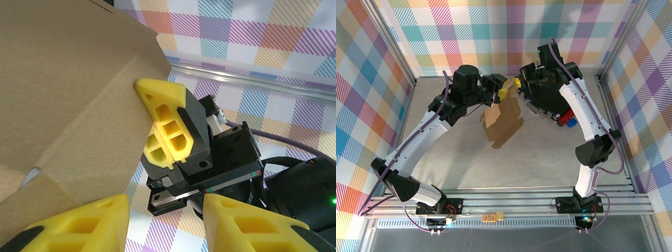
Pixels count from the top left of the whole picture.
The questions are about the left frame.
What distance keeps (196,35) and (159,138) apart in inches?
22.87

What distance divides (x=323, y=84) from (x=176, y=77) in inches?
19.49

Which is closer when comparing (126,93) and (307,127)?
(126,93)

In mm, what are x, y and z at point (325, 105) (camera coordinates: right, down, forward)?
(538, -72, 682)

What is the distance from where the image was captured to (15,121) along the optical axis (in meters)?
0.07

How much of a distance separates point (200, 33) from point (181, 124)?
57.0 cm

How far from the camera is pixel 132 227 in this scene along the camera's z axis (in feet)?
2.24

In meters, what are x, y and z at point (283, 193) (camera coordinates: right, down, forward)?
(0.106, 0.060, 0.183)

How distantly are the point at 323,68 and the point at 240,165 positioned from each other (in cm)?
63.5

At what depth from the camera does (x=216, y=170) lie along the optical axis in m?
0.15

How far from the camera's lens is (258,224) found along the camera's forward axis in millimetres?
70

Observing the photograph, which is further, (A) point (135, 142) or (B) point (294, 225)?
(A) point (135, 142)

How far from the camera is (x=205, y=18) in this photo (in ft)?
1.84

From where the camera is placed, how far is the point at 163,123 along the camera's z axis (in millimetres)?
142

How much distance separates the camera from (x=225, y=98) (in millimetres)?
764

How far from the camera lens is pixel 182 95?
0.14m

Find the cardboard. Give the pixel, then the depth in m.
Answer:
(68,100), 0.089 m

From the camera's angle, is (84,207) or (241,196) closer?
(84,207)
